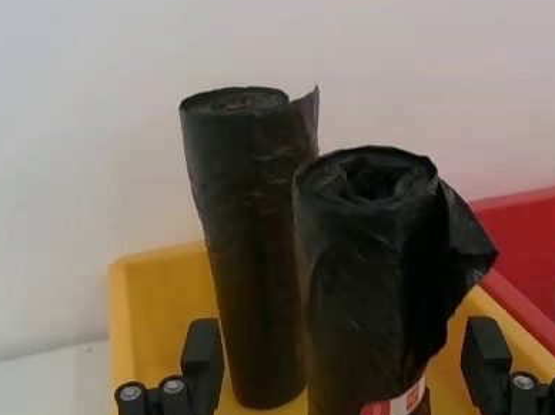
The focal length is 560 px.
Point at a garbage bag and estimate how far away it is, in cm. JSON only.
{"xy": [360, 273], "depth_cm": 15.3}
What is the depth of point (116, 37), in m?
0.286
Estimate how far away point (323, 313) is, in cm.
16.7
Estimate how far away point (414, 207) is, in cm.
14.6
